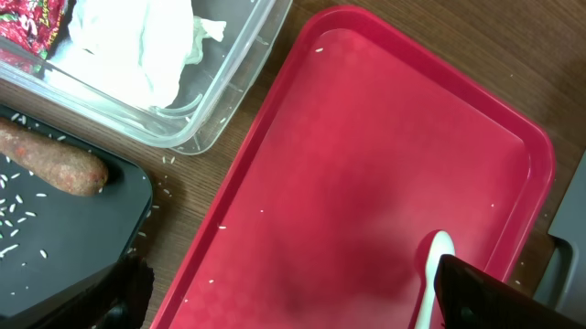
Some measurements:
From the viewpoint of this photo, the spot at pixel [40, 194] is 22.8 cm away.
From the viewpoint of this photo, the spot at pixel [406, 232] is 29.2 cm away.
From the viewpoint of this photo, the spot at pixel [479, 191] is 30.6 cm away.
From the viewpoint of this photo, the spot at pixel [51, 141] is 21.7 cm away.
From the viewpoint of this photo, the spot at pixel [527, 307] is 6.1 cm away.
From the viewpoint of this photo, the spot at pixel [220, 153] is 25.6 cm away.
